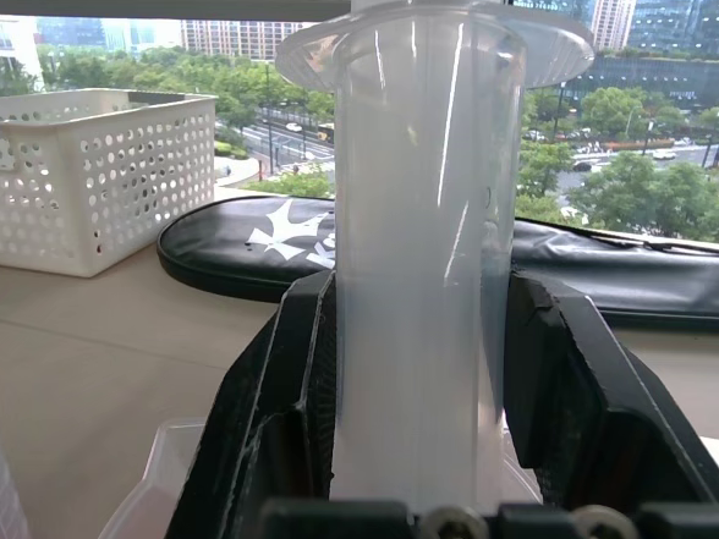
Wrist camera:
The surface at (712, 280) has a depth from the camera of 14 inches.
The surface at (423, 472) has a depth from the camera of 3 inches.
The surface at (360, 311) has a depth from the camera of 3 inches.
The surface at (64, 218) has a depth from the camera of 15 inches.
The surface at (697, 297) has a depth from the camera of 13 inches.
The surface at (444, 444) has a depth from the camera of 3 inches.
